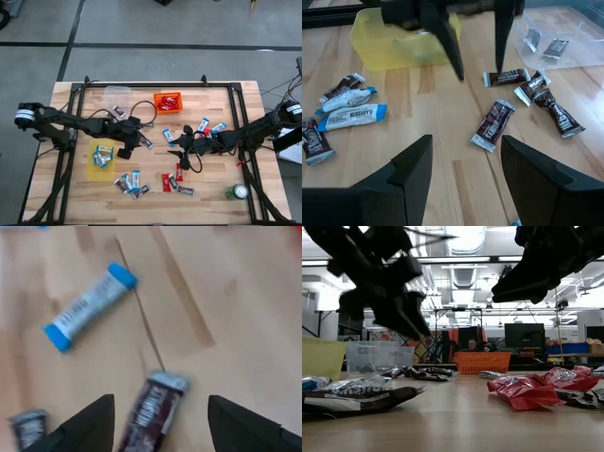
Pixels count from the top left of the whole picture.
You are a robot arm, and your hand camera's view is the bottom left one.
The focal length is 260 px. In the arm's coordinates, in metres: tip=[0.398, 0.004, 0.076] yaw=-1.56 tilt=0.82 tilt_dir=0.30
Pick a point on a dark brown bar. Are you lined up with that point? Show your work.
Dark brown bar: at (146, 423)
Going straight down, the gripper lands at: (188, 434)
Offset right in the picture ~ -0.027 m
Offset up in the picture ~ 0.006 m
Picture right, in the arm's axes = (cos(yaw), sin(yaw)) = (cos(-1.56), sin(-1.56)) = (0.011, -1.000)
Picture up, in the arm's axes = (-sin(yaw), cos(yaw)) = (1.000, 0.011)
Move = offset right * picture right + offset up * picture up = -0.027 * (0.011, -1.000) + 0.006 * (1.000, 0.011) = (0.006, 0.027) m
New position = tip + move = (0.398, 0.004) + (0.006, 0.027) = (0.404, 0.031) m
Length of the move = sqrt(0.006**2 + 0.027**2) = 0.028 m
Lined up (within 0.02 m)? 0.028 >= 0.02, so no
